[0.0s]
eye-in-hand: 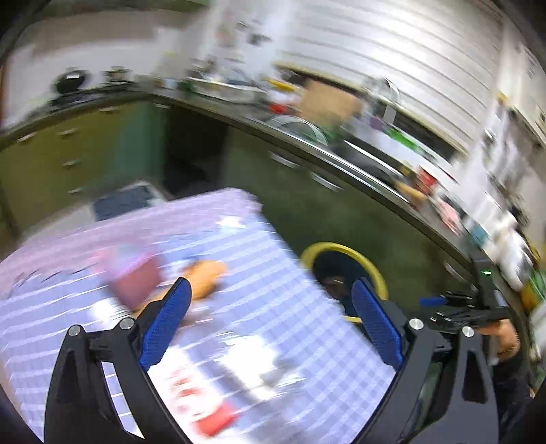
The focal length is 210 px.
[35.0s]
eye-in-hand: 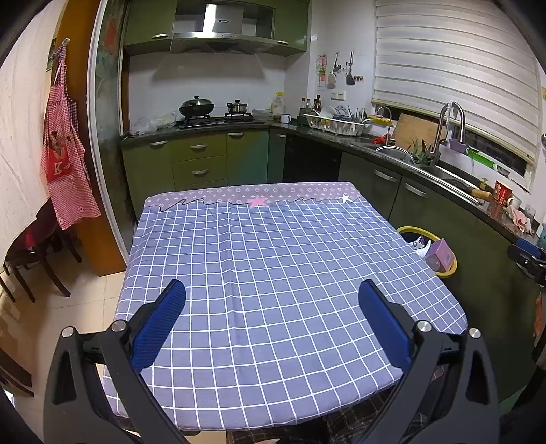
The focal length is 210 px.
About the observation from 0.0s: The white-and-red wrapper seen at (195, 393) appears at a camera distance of 6.5 in.
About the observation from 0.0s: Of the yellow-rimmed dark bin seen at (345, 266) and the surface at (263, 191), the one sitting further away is the surface at (263, 191).
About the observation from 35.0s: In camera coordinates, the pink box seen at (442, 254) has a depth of 15.9 in.
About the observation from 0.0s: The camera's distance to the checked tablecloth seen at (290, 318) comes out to 12.1 in.
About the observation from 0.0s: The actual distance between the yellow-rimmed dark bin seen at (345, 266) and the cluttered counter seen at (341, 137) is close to 29.1 in.
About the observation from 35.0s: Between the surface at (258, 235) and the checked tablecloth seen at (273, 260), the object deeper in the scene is the surface at (258, 235).
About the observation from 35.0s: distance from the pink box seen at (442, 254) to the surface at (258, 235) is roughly 18.5 in
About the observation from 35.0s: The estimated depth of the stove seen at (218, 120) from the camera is 65.1 in.
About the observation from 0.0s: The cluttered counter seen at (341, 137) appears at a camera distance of 39.2 in.
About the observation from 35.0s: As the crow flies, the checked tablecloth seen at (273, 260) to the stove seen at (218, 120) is 66.8 in.
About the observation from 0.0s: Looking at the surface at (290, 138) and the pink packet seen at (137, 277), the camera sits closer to the pink packet seen at (137, 277).
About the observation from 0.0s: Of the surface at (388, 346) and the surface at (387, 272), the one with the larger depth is the surface at (387, 272).
